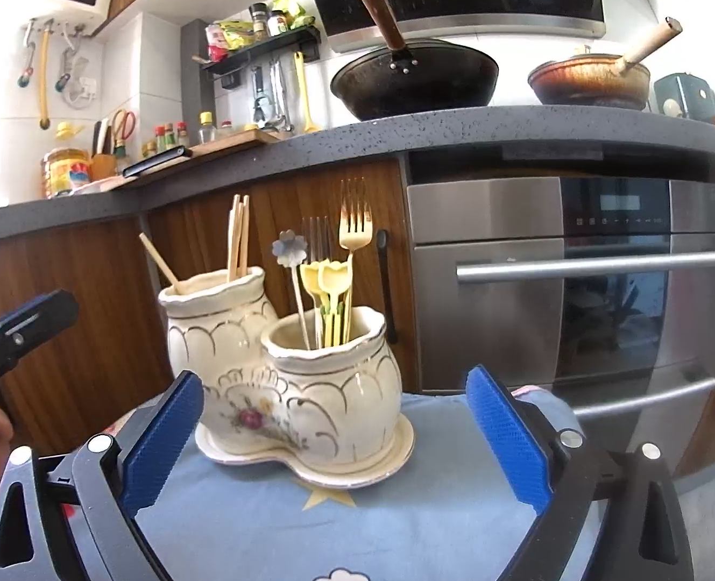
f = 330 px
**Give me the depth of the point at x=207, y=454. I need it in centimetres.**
22.3

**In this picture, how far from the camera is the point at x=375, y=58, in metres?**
0.473

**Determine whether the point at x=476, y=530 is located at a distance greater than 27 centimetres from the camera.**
no

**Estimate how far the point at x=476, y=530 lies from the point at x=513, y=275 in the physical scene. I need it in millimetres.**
273

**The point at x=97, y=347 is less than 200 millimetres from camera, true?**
no

